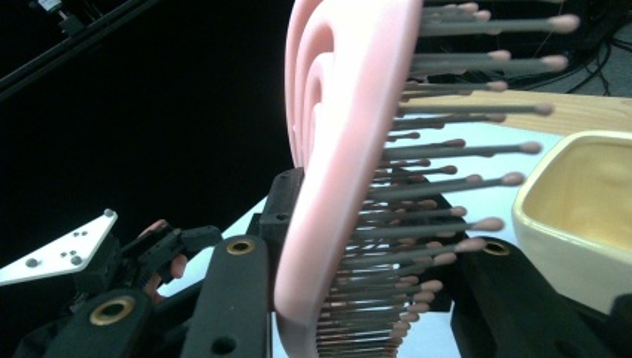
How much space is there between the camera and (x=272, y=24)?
3.333ft

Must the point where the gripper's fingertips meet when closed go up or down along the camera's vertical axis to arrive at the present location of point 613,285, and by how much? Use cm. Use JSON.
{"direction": "down", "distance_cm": 4.2}

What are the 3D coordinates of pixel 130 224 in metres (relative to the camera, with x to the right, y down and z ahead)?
(-0.602, 0.150, 1.050)

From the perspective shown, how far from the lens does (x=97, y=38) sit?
837 mm

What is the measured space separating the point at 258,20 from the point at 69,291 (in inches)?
36.97

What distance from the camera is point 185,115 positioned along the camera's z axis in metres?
1.003

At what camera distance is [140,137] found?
3.183 feet

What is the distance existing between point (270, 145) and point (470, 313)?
3.704 ft

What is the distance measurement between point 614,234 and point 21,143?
1.158 metres

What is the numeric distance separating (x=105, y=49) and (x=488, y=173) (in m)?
0.963

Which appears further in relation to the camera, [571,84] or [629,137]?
[571,84]

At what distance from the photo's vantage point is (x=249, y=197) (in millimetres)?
1210

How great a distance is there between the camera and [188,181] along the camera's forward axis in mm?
1082

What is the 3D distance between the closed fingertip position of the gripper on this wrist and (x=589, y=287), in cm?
14.2

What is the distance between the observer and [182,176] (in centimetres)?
106.6

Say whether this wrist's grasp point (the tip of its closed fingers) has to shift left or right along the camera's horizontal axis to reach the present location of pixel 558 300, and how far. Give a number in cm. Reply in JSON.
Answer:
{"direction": "right", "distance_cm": 3.4}

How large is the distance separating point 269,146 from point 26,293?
957 millimetres

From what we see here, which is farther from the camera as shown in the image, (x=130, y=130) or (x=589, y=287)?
(x=130, y=130)

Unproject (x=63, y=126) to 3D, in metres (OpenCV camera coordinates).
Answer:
(-0.682, -0.142, 0.870)

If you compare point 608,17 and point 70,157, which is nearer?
point 70,157

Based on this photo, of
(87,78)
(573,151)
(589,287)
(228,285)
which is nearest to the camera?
(228,285)

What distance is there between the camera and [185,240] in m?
0.331

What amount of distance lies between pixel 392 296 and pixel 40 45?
1101 millimetres

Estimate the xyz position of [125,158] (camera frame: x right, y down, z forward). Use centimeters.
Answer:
(-57.1, -5.9, 97.2)

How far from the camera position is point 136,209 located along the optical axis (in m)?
1.040

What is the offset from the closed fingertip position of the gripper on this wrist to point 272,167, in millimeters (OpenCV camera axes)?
(-170, -47, 1095)

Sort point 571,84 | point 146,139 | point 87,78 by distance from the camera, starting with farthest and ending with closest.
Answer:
point 571,84 > point 146,139 > point 87,78
